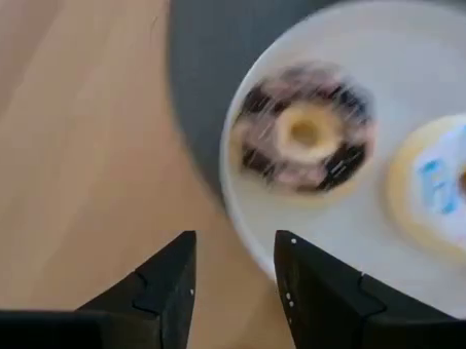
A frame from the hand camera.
1. To head to the white plate at 429,52, should the cream donut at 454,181 move down or up in the image?
1: down 2: up
2
2. Should the cream donut go left or right if it is to be horizontally centred in this photo?
1: right 2: left
2
3. camera fixed. does the white plate at 429,52 move left or right to get centred horizontally?
1: right 2: left
2
